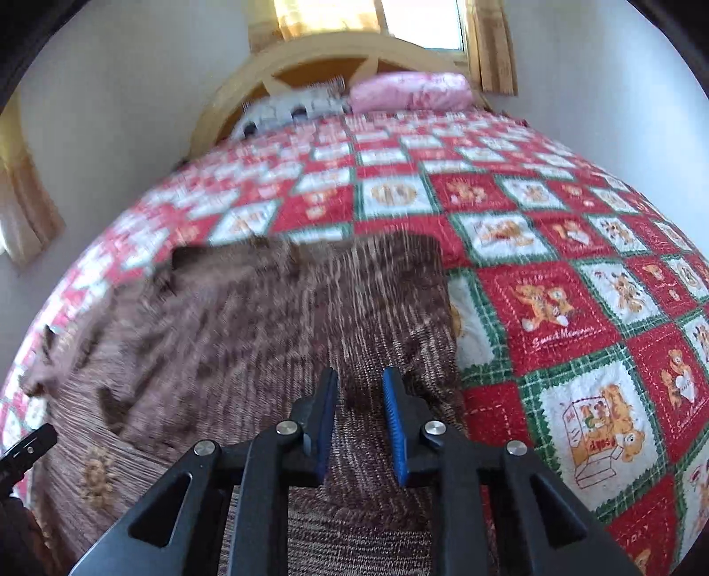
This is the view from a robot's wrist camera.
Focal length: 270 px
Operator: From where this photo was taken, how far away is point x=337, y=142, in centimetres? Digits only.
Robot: 56.2
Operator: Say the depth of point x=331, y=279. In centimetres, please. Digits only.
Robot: 17.9
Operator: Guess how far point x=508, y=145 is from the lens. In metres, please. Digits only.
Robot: 0.462
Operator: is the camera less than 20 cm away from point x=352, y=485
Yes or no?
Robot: yes
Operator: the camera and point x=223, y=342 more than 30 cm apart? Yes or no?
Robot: no
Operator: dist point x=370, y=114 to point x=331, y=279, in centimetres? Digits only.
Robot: 103.4
